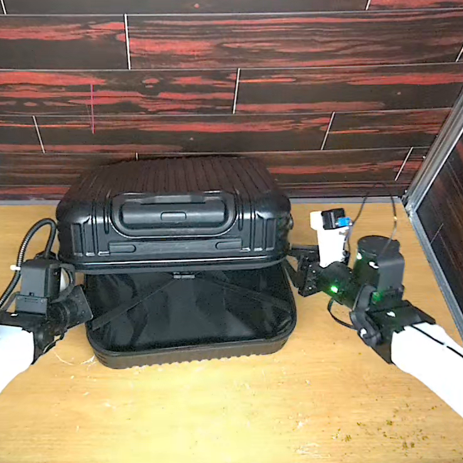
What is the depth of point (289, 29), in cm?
89.1
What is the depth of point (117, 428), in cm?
86.6
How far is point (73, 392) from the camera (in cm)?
91.1
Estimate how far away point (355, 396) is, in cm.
89.9
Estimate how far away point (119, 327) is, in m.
0.980
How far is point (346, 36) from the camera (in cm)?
90.7
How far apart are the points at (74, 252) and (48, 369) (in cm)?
32.1
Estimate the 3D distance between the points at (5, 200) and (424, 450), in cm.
111.9
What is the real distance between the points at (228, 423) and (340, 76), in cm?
74.2
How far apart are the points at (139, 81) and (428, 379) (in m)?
0.752
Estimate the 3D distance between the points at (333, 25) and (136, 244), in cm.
58.6
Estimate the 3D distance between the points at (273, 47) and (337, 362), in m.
0.647
